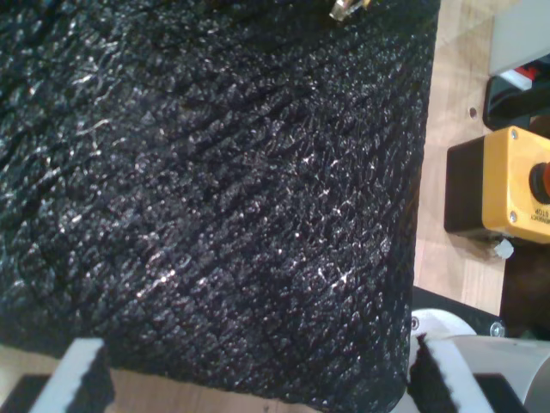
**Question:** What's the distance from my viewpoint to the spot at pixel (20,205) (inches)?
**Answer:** 7.1 inches

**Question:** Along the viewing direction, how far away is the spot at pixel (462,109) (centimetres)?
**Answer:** 41.5 centimetres

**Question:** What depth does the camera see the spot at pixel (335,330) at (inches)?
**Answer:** 9.1 inches

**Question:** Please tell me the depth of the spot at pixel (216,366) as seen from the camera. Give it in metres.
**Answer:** 0.206 metres

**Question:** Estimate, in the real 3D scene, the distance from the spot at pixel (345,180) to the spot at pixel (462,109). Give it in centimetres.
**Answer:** 21.1 centimetres

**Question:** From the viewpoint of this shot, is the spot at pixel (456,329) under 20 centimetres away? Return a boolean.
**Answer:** false

